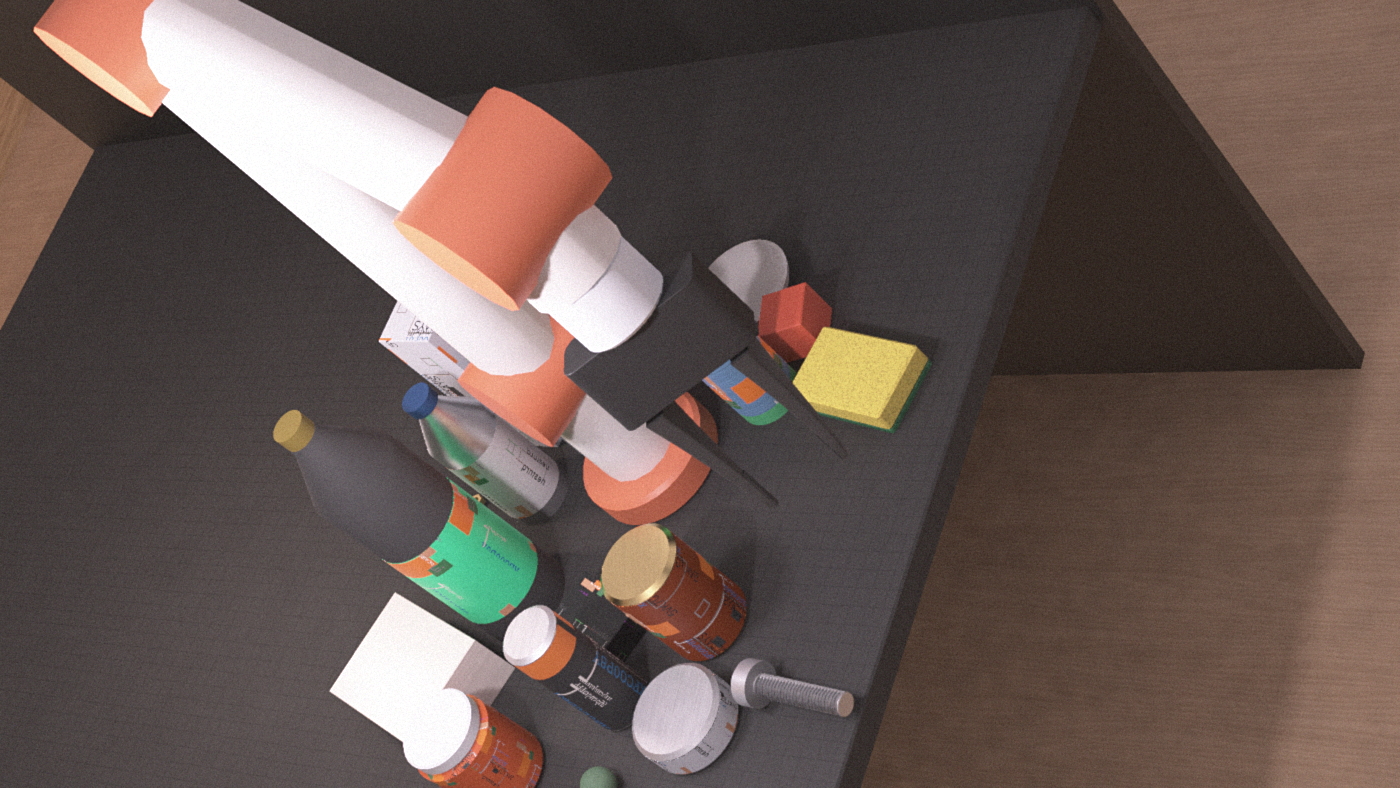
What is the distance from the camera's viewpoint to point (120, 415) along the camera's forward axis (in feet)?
8.39

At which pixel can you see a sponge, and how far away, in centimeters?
(861,378), 184.8 centimeters

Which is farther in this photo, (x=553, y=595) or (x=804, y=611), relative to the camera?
(x=553, y=595)

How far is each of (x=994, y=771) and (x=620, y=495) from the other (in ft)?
2.16

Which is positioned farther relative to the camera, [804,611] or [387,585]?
[387,585]

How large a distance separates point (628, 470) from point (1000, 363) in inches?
32.64

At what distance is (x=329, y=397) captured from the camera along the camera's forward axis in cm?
233.2

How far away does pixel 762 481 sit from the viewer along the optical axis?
189.4 centimetres

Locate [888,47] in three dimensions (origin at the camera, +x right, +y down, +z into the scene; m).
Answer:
(0.178, -0.327, 2.097)

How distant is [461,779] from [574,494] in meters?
0.32

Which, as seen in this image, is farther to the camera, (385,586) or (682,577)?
(385,586)

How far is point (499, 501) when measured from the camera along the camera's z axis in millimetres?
2007

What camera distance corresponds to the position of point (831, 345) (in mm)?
1889

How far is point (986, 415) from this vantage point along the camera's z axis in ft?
8.66

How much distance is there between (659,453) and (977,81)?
44.4 cm

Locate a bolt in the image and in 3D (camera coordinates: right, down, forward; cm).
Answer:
(768, 686), at (5.3, 22.8, 173.1)

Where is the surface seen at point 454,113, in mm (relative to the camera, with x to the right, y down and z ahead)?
(-156, -179, 1418)

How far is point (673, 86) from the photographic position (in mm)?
2264

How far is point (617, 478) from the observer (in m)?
1.94
